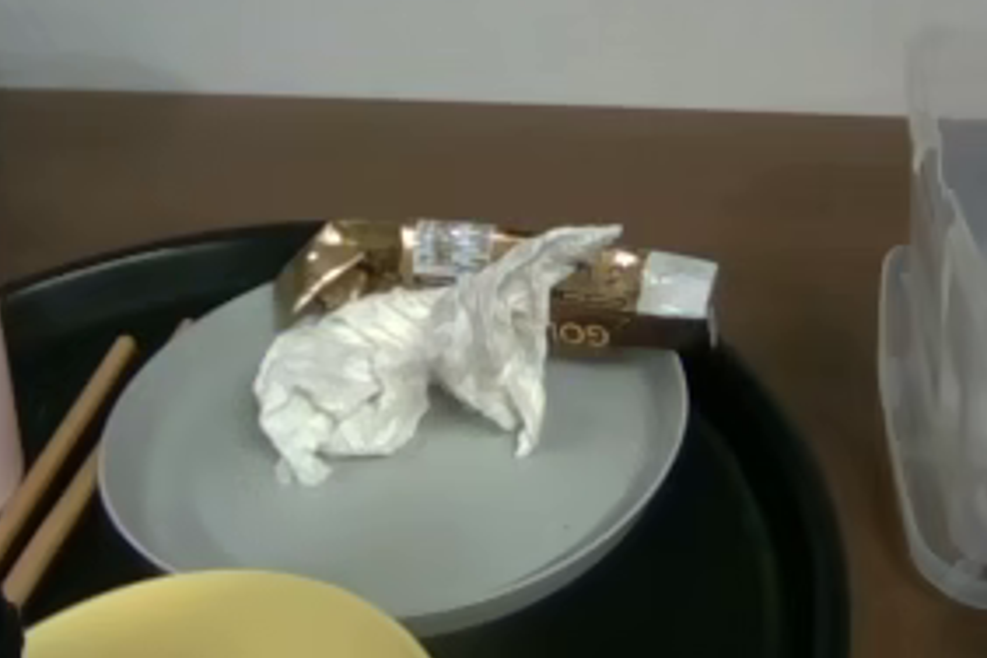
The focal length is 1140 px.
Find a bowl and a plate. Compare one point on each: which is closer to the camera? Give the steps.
Bowl: pixel (190, 649), depth ≈ 26.9 cm
Plate: pixel (446, 530), depth ≈ 34.2 cm
Depths: 26.9 < 34.2
Closer to the camera: bowl
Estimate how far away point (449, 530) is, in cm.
34.2
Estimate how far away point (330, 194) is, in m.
0.56
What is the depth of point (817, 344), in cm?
42.7
